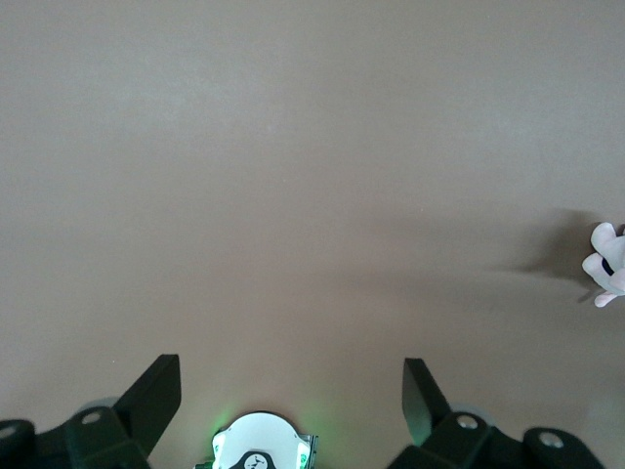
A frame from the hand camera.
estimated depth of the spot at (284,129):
60 cm.
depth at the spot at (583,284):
64 cm.
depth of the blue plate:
Blue plate not visible.
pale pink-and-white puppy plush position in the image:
(607,265)
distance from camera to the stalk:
No stalk in view.
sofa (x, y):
Not in this picture.
